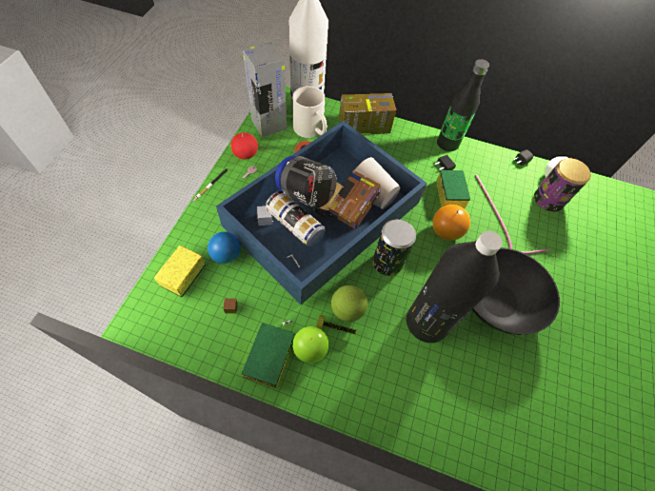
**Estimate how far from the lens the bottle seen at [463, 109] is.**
Approx. 959 mm

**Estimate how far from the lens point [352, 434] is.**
Approx. 706 mm

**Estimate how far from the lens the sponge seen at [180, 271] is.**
Approx. 802 mm

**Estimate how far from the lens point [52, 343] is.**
Approx. 1477 mm

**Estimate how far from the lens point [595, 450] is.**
Approx. 718 mm

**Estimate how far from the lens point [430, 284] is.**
Approx. 671 mm

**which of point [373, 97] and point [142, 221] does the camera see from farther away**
Point [142, 221]

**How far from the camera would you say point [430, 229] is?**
Approx. 940 mm

